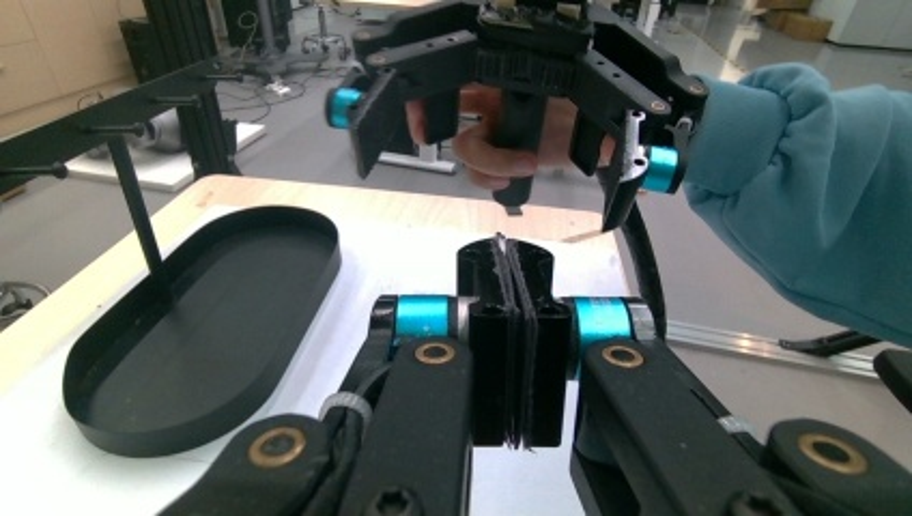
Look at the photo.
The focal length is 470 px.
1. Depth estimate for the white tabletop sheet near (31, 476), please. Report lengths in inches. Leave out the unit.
11.9
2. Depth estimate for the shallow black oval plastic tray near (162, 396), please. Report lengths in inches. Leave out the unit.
14.1
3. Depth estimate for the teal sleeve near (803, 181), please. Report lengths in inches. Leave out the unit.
10.1
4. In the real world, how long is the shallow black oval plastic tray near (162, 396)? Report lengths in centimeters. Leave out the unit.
28.4
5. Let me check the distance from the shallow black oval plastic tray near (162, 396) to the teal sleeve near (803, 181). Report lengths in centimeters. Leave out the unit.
45.7
